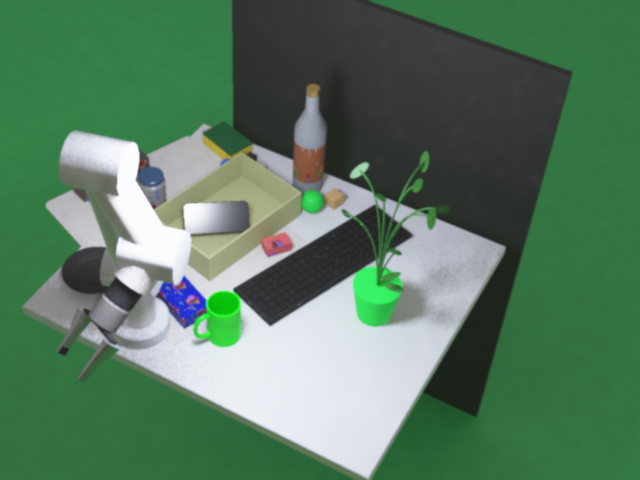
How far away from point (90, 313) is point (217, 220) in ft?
2.04

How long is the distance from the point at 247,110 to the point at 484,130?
0.70 m

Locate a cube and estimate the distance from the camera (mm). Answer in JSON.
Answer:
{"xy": [334, 199], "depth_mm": 2563}

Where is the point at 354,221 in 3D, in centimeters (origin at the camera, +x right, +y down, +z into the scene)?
(8.2, -4.4, 253.6)

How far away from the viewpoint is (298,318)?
2.35 metres

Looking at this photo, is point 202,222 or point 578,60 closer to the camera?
point 202,222

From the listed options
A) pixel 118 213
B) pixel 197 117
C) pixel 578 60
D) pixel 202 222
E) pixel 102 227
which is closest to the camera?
pixel 118 213

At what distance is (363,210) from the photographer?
101.93 inches

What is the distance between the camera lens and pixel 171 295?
7.629 ft

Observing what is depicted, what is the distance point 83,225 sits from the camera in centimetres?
250.4

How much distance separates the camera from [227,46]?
4.52 meters

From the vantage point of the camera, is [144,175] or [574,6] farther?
[574,6]

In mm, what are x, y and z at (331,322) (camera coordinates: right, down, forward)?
(25, 181, 2342)

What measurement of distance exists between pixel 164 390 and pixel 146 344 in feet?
3.51

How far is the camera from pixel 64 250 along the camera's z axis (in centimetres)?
367.1

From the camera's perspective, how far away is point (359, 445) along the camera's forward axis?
6.980 ft

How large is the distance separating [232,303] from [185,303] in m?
0.11

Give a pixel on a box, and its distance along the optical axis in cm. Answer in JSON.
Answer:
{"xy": [276, 244], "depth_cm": 245.6}

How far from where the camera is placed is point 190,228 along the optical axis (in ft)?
8.08
